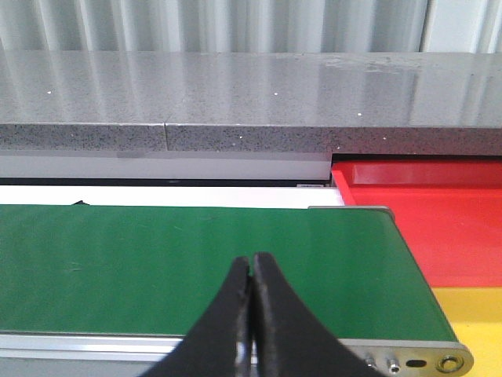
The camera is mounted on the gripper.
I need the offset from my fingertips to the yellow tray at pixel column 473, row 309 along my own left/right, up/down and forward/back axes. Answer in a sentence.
In gripper coordinates, the offset from the fingertips to the yellow tray is 7.2 in right, 5.7 in down and 6.7 in forward.
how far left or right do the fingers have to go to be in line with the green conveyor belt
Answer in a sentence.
The arm's lateral step to align the jaws with the green conveyor belt is 4.9 in left.
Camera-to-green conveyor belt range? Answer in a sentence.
The estimated depth of the green conveyor belt from the camera is 11.4 in.
